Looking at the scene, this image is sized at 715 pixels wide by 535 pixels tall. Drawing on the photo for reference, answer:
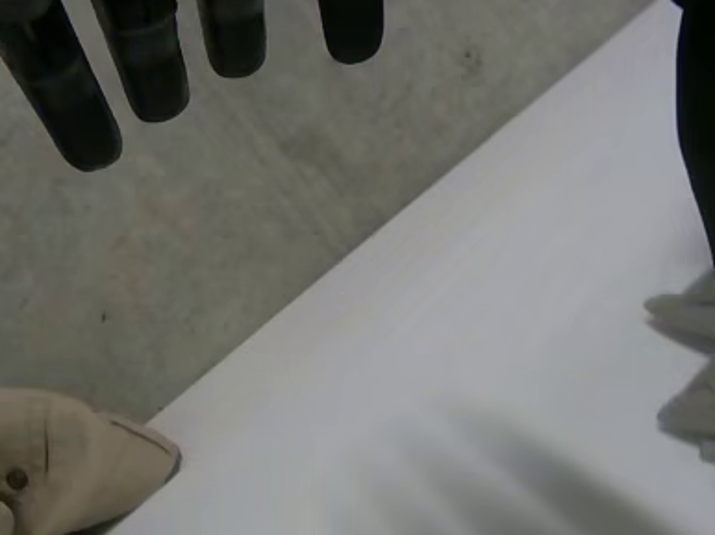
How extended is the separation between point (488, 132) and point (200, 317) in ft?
1.103

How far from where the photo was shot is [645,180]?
16.81 inches

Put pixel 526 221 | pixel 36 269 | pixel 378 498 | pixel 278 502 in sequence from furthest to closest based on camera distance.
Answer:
1. pixel 36 269
2. pixel 526 221
3. pixel 278 502
4. pixel 378 498

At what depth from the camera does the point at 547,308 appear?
14.83 inches

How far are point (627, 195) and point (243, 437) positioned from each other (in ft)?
0.954

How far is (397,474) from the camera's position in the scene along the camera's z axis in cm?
33.5

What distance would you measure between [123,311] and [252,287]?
0.388 feet

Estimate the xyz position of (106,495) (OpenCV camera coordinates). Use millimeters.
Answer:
(-176, 160, 500)

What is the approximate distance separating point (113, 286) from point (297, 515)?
361 mm

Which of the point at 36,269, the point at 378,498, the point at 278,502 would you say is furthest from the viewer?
the point at 36,269

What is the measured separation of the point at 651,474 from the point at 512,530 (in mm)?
54

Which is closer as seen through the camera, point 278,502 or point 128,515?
point 278,502

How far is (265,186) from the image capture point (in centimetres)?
68.0

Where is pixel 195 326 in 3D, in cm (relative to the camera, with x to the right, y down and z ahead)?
(-15.0, 5.6, 67.7)

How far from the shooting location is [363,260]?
0.658 meters

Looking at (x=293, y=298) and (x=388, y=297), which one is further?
(x=293, y=298)

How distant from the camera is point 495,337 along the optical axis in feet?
1.261

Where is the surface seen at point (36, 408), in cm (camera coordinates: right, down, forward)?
(-23.1, 10.1, 51.8)

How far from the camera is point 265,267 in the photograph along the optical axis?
2.262ft

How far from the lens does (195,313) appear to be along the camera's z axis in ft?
2.215

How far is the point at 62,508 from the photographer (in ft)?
1.631

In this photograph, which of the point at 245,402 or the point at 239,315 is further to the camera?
the point at 239,315

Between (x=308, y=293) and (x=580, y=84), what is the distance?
32.3 centimetres
